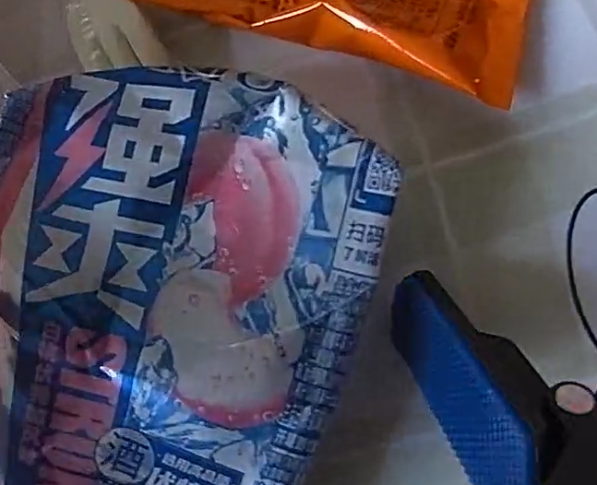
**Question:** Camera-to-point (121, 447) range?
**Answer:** ~10.7 cm

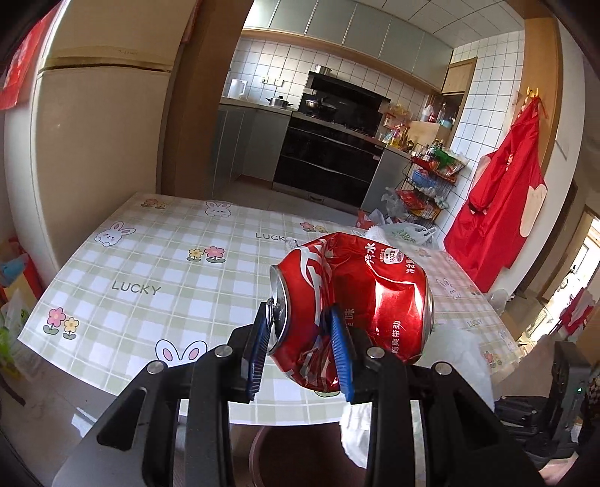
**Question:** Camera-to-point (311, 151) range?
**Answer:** ~200.7 cm

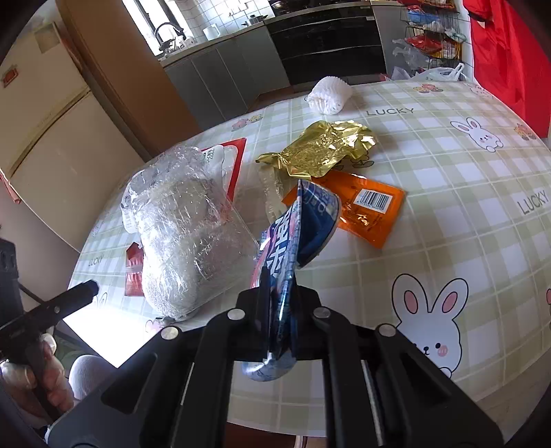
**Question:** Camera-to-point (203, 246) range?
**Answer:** ~17.8 cm

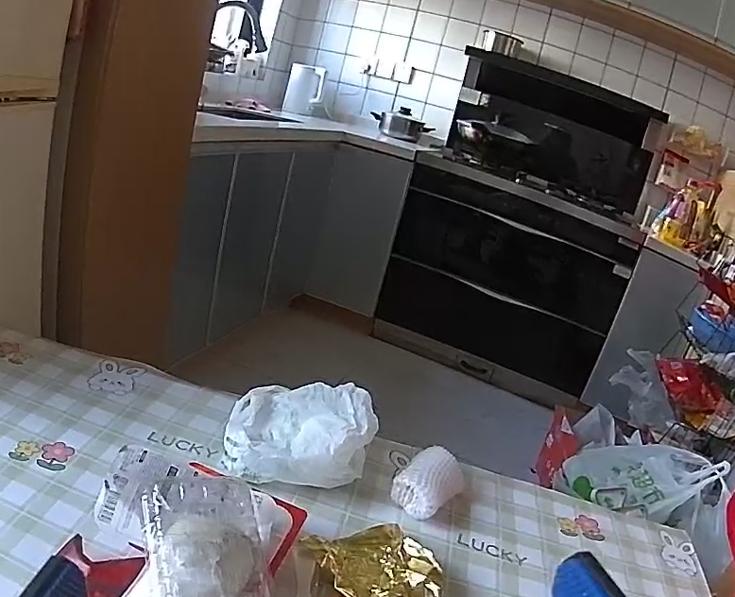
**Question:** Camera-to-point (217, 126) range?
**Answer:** ~141.3 cm

